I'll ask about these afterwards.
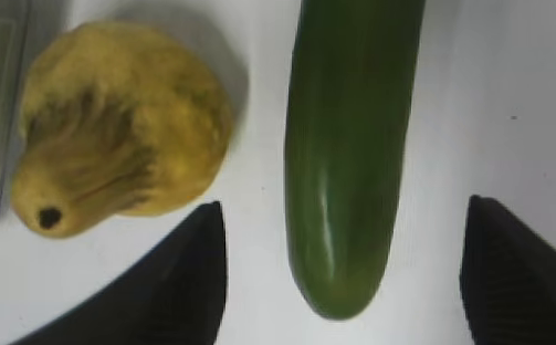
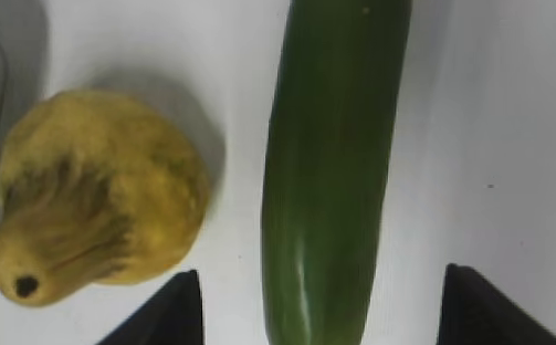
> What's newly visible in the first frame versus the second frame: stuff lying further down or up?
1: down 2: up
1: down
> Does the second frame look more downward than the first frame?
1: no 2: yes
1: no
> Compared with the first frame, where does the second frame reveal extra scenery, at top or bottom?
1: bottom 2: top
2: top
